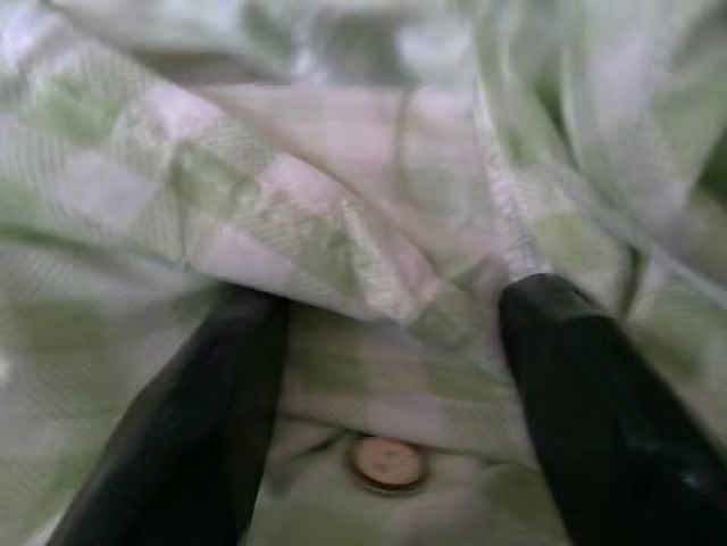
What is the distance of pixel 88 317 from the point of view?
3.09 inches

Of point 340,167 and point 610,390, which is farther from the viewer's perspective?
point 340,167

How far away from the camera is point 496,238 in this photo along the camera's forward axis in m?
0.098

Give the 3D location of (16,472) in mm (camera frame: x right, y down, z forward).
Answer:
(-53, 31, 69)

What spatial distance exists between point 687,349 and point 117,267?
4.19 inches

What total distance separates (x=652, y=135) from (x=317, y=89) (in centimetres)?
6.9

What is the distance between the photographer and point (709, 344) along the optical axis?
3.39 inches

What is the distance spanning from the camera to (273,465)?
8.5 cm

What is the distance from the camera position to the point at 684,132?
75 mm

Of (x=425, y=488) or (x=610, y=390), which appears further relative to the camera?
(x=425, y=488)

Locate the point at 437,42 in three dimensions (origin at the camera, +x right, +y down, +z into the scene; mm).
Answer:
(17, -52, 105)

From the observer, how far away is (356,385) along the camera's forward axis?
89mm

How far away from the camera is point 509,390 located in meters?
0.092

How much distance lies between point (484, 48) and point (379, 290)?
0.062 m

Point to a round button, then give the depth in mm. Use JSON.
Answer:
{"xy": [387, 462], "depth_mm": 87}

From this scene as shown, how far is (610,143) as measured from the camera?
87 millimetres

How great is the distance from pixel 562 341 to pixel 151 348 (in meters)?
0.070
